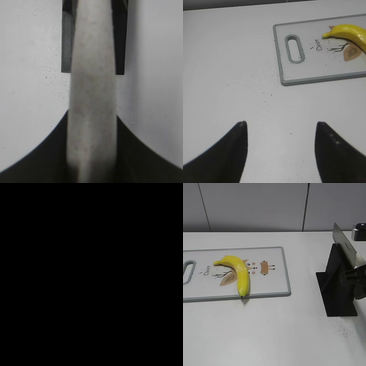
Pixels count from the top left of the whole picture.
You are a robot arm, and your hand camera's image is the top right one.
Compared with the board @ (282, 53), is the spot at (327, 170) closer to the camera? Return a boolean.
true

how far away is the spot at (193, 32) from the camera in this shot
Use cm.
56.2

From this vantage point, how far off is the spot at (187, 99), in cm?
41.7

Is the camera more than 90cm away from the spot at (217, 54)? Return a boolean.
false

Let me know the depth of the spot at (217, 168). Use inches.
2.8

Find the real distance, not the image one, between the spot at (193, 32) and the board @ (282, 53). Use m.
0.287

